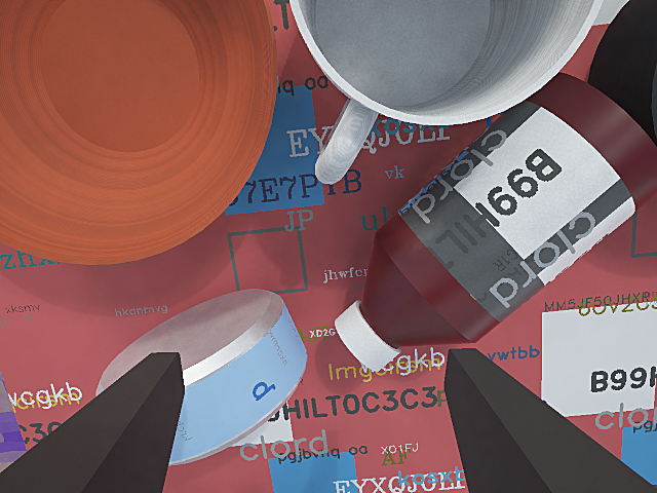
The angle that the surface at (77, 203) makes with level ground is 47 deg.
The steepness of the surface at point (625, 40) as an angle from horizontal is 90 deg.
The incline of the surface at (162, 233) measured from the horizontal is 61 deg.
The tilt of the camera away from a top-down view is 16 deg.
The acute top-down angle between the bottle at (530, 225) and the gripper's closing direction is 45 deg.
